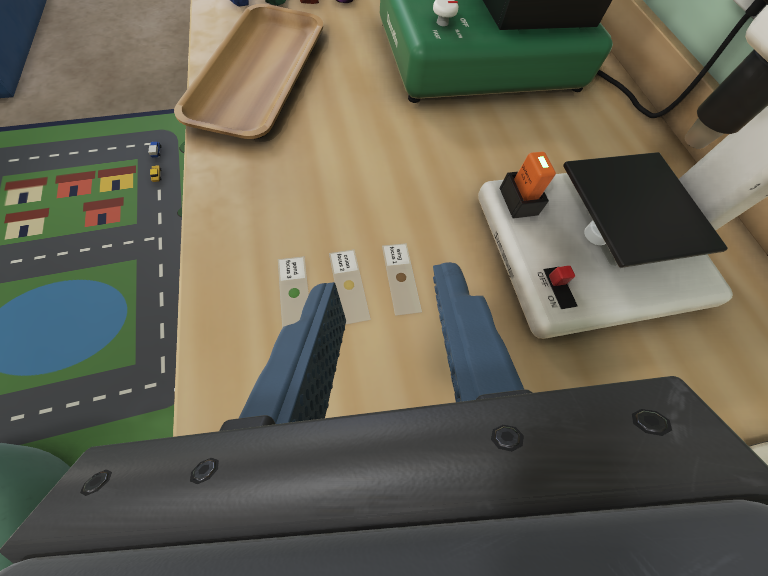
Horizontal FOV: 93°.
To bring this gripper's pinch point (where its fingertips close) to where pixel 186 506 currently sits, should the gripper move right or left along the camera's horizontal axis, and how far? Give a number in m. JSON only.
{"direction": "left", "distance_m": 0.032}

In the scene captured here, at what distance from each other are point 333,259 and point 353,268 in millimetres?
21

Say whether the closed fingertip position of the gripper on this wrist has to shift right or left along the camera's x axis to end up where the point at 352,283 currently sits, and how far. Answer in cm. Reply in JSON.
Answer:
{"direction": "left", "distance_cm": 3.1}

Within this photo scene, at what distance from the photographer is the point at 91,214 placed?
4.006 ft

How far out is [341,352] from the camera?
12.17 inches

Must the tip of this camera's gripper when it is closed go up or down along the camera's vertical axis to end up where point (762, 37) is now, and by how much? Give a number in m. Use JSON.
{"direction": "up", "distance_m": 0.134}

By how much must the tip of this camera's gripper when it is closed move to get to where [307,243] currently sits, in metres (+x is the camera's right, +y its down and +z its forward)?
(-0.076, -0.046, 0.202)

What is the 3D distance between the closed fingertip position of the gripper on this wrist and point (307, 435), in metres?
0.093

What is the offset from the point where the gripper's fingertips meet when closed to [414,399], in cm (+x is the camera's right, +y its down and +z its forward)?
(2.3, 8.8, 14.4)

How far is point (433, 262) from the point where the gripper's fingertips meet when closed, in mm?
211

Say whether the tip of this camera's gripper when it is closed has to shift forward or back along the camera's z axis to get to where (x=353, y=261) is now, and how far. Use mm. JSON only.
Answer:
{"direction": "forward", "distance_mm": 196}

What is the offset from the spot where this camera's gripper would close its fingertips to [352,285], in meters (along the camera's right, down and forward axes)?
(-0.031, -0.005, 0.184)

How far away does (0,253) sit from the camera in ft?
3.714

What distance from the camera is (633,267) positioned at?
33.7cm

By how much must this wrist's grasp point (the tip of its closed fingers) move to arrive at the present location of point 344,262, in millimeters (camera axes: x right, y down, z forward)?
(-39, -27, 194)

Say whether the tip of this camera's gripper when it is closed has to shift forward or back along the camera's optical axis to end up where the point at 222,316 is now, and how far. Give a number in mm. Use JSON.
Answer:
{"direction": "forward", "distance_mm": 162}

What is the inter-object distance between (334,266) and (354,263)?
1.9 centimetres

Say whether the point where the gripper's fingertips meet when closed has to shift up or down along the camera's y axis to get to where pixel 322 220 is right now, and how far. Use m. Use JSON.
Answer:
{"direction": "up", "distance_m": 0.071}

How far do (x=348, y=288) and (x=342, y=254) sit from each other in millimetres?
37

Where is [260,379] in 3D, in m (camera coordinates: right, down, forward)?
(-0.035, 0.026, 0.102)
